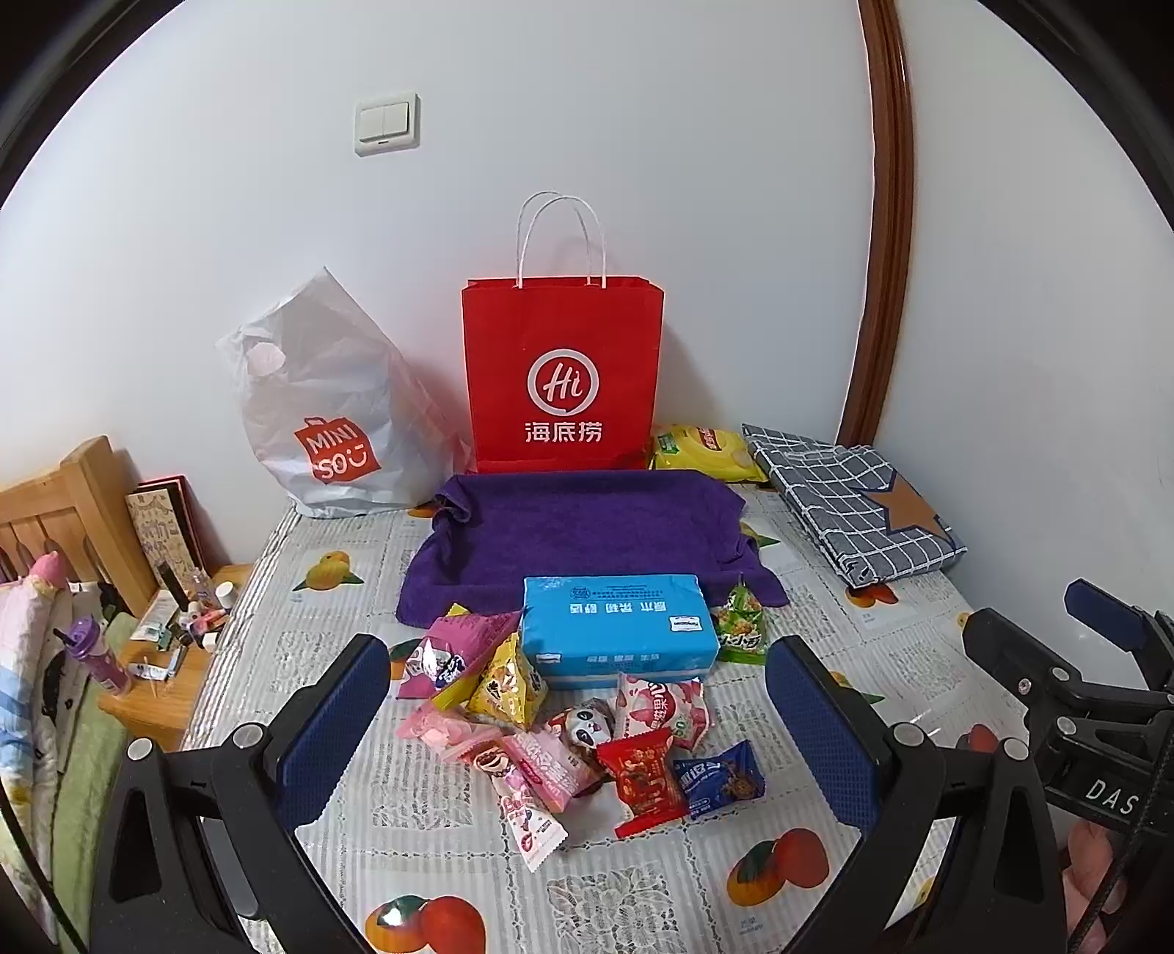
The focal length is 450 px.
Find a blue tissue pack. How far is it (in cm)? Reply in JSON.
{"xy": [621, 635], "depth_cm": 33.4}
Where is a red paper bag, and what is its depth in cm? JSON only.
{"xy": [562, 375], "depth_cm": 50.9}
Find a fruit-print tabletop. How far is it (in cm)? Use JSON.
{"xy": [624, 896], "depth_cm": 21.0}
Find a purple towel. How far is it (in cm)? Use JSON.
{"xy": [588, 536], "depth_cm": 51.9}
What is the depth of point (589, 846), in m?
0.240
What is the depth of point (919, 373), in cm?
57.3
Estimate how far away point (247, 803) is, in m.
0.044
